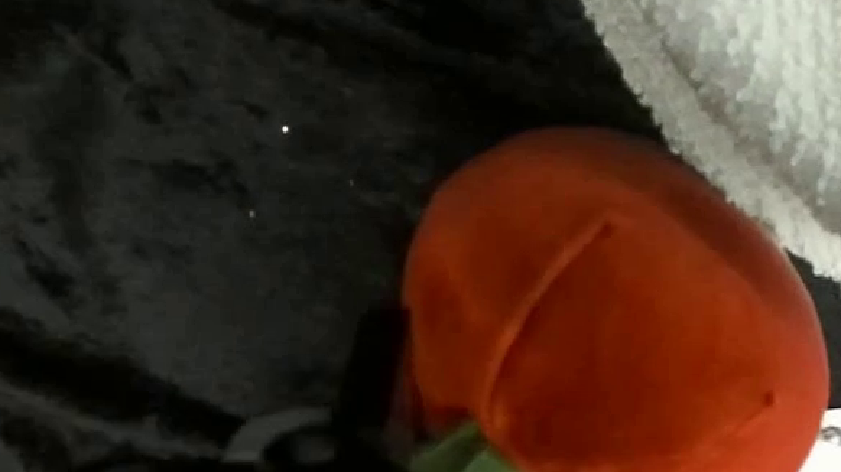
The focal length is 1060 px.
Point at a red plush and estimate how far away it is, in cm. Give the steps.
Pixel: (607, 300)
Opposite edges: (514, 465), (724, 202)
Apparent size = √((724 - 514)² + (465 - 202)²) = 337 px
Physical size ≈ 5.8 cm
Depth = focal length · physical size / apparent size = 1060 · 5.8 / 337 = 18.2 cm
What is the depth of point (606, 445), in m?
0.176
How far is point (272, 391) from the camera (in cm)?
24.7
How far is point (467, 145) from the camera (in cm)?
22.0
